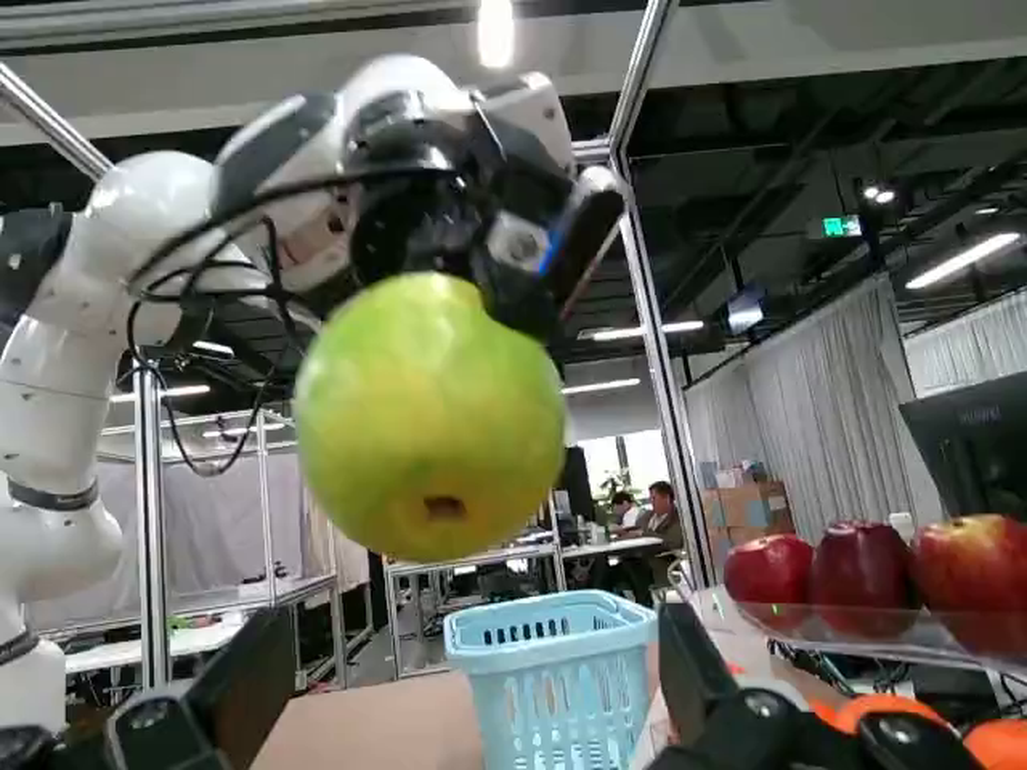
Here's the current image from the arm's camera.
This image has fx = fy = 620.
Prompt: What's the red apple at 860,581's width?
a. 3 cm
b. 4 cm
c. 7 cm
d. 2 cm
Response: c.

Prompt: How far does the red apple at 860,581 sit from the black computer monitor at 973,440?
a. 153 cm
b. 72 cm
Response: b.

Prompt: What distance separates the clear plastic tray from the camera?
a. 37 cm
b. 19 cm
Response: a.

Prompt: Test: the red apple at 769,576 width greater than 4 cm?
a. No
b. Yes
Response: b.

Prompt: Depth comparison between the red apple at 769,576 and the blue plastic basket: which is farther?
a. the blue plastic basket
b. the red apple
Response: a.

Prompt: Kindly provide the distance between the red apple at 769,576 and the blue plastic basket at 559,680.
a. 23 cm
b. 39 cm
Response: a.

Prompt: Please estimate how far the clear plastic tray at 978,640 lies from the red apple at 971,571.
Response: 4 cm

